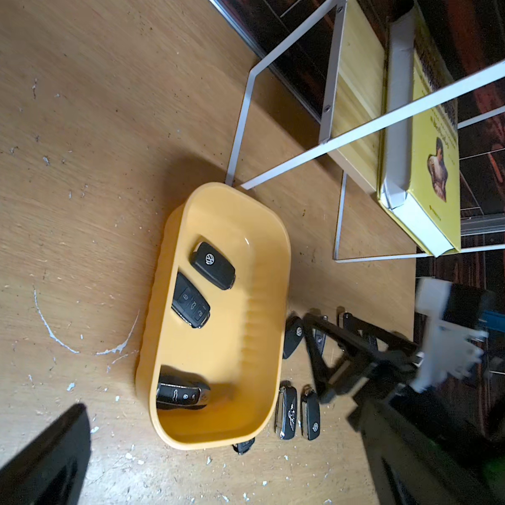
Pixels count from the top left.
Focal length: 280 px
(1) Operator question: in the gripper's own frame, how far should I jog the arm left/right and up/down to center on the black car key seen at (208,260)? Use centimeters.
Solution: Left 1.7 cm, then down 7.8 cm
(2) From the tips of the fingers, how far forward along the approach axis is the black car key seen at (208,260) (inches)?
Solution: Approx. 10.0 in
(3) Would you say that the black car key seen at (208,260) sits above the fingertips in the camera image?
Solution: Yes
